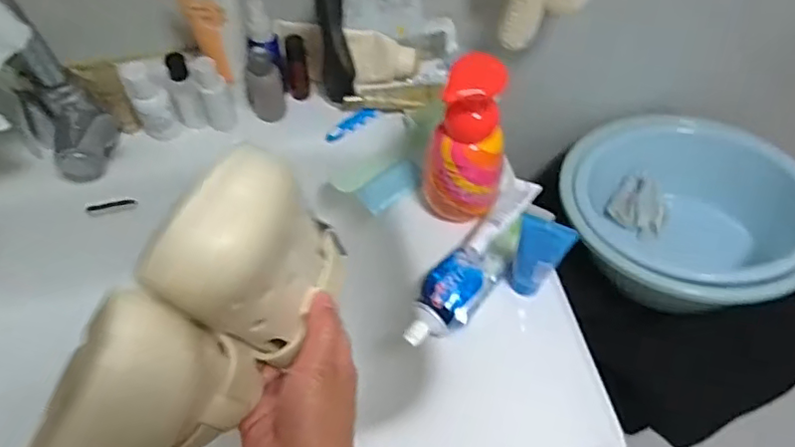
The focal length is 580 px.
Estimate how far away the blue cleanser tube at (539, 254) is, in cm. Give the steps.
Endpoints: (554, 220), (528, 296)
True span ≈ 6.7 cm
Apparent span = sqrt((554 - 528)^2 + (296 - 220)^2) = 80 px
Depth = focal length * true span / apparent span = 580 * 6.7 / 80 = 48.6 cm
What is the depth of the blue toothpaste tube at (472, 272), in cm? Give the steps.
Endpoints: (532, 182), (412, 345)
True span ≈ 18.3 cm
Apparent span = sqrt((532 - 412)^2 + (345 - 182)^2) = 202 px
Depth = focal length * true span / apparent span = 580 * 18.3 / 202 = 52.5 cm
